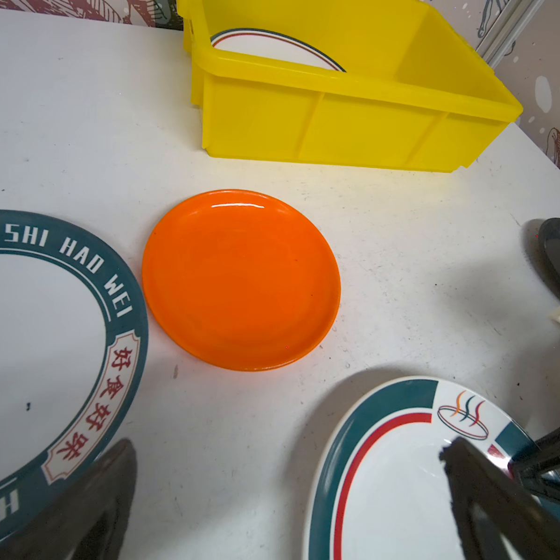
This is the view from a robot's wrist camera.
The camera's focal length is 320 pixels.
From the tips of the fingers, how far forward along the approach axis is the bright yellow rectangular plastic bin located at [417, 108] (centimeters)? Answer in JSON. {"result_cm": 29.4}
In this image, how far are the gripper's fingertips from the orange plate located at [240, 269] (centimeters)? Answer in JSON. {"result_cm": 17.3}
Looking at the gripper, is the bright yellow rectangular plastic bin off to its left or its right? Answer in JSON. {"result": "right"}
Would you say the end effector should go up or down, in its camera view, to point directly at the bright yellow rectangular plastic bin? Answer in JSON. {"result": "up"}
